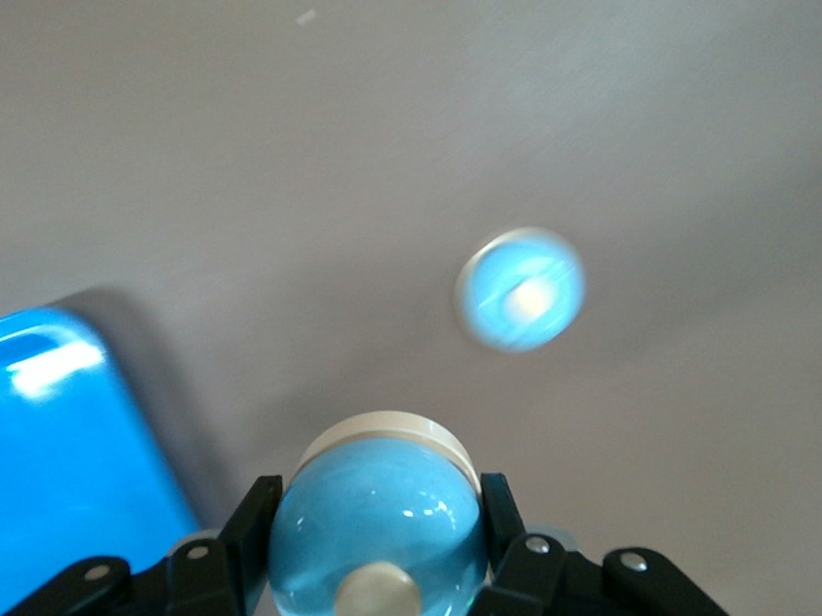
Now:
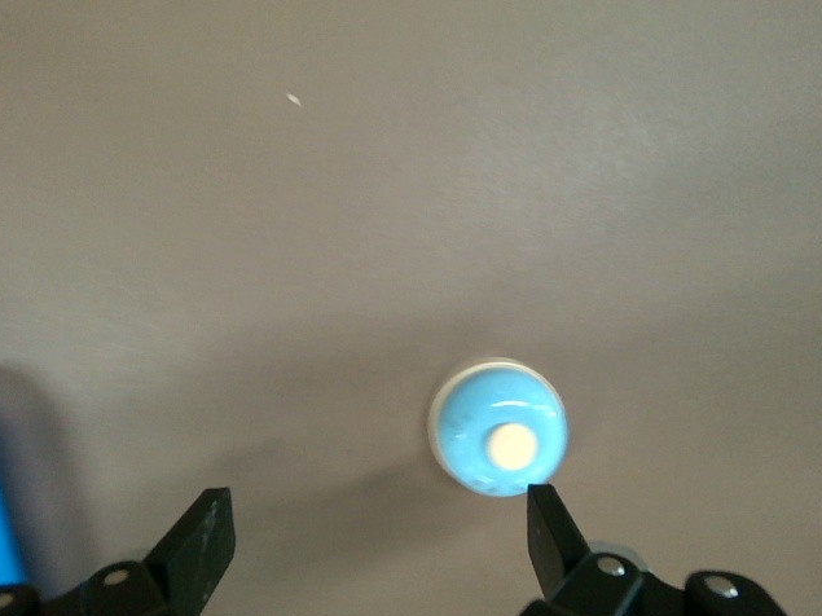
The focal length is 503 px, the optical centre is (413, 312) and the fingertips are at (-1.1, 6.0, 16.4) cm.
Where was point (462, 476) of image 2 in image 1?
[487, 334]
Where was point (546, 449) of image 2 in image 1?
[563, 296]
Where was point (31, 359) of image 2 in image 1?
[124, 283]
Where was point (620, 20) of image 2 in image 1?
out of view
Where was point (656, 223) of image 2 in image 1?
[653, 91]
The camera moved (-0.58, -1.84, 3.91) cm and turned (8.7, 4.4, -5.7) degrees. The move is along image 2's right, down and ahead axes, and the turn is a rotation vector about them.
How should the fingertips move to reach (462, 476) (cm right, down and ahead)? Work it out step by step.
Same point in image 1: (487, 334)
Lens distortion: small
With the camera's turn undone = (487, 334) rotated by (-8.7, -4.4, 5.7) degrees = (443, 417)
Shift in y = 417 − 476 = -59 px
Pixels from centre = 417 − 312 = 105 px
Depth = (focal length × move down − pixels from centre × move ahead) / shift = (503 × (-1.84) − 105 × 3.91) / (-59) = (-925.52 − 410.55) / (-59) = -1336.07 / (-59) = 22.6 cm
Right of the camera = (x − centre x) × depth / focal length = (462 − 413) × 22.6 / 503 = 2.2 cm
Down from the camera = (y − centre y) × depth / focal length = (476 − 312) × 22.6 / 503 = 7.4 cm
From the fingertips = (right, down, depth) − fingertips = (2.2, 7.4, 22.6) − (-1.1, 6.0, 16.4) = (3.3, 1.4, 6.2) cm
Between the fingers? no
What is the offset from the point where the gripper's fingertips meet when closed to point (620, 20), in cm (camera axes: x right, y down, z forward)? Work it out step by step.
Same point in image 1: out of view, so can't triangulate
Depth by eye ≈ 24.0 cm
Right of the camera ≈ 10.0 cm
Down from the camera ≈ -14.2 cm
From the fingertips = (right, down, depth) − fingertips = (10.0, -14.2, 24.0) − (-1.1, 6.0, 16.4) = (11.1, -20.2, 7.6) cm
Between the fingers? no
